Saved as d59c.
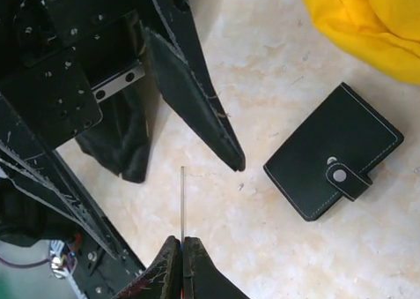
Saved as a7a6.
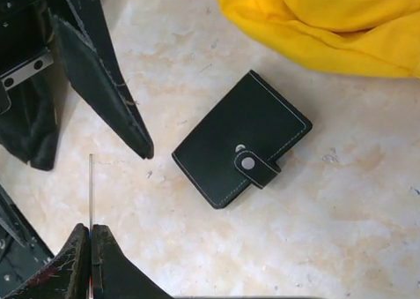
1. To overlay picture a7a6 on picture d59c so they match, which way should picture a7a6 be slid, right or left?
right
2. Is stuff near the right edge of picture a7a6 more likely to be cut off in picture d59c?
yes
